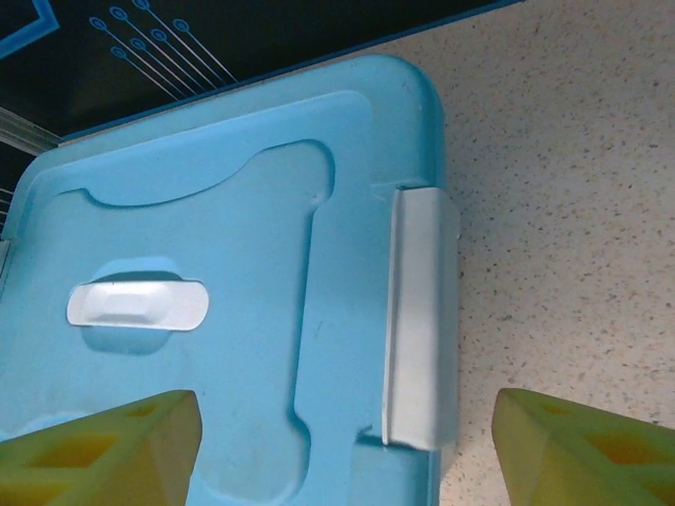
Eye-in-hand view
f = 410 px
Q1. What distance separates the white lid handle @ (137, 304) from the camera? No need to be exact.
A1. Roughly 22 centimetres from the viewpoint.

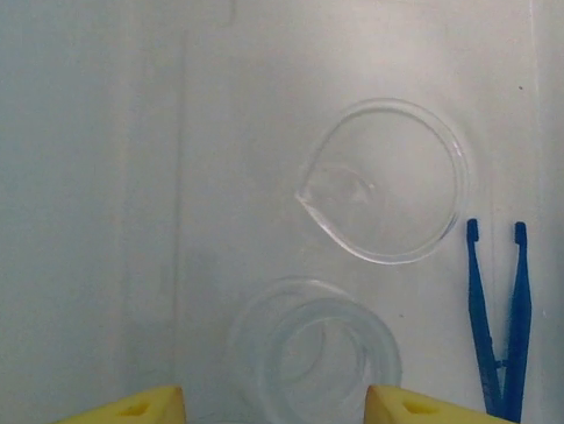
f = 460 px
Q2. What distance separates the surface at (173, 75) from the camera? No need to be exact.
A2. Roughly 19 centimetres from the viewpoint.

